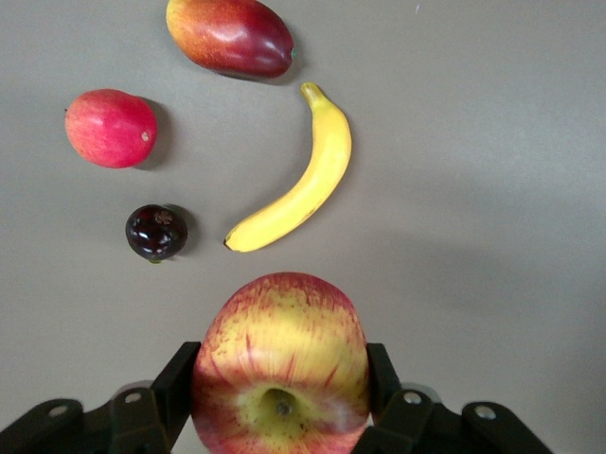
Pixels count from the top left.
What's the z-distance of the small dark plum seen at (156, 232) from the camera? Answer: 37.1 cm
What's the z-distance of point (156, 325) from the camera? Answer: 45.8 cm
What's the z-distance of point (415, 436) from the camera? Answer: 8.9 cm
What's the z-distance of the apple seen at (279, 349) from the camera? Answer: 12.4 cm
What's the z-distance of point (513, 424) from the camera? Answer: 9.8 cm
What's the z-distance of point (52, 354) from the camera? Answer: 48.0 cm
